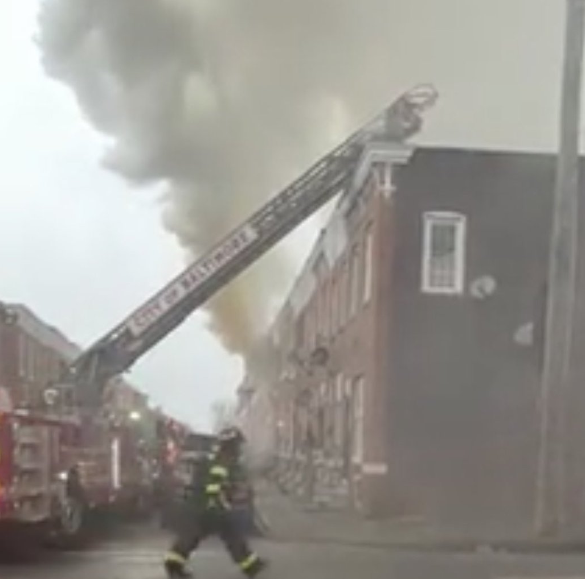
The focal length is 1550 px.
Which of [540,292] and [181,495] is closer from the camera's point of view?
[181,495]

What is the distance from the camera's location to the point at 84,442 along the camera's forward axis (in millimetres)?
17520

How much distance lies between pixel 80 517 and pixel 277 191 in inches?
350

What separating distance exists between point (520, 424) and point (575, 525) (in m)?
2.18

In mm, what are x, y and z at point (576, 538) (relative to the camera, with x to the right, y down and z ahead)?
(3354, 2948, 18280)

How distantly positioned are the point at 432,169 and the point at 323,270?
692 centimetres

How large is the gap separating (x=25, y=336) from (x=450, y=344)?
9.17m

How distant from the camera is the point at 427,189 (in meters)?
24.2

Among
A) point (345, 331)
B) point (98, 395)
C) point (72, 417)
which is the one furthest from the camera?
point (345, 331)

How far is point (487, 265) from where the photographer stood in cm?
2425

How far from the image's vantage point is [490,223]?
24.3 metres

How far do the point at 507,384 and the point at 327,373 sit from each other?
21.6 feet

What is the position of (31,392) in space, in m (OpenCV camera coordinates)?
(-2.80, 1.11, 16.55)

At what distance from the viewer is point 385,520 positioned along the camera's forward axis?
2234 centimetres

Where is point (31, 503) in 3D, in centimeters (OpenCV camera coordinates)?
(-241, 198, 1428)

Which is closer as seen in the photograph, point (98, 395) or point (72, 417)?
point (72, 417)

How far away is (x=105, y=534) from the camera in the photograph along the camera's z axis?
1857 centimetres

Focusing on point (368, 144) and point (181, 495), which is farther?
point (368, 144)

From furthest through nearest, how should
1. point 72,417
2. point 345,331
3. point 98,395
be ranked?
point 345,331 > point 98,395 > point 72,417

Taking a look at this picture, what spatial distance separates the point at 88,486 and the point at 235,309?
40.9 ft

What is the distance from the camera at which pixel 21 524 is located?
15280 millimetres

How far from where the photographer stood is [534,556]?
51.2 feet

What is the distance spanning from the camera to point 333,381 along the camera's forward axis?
29053 millimetres
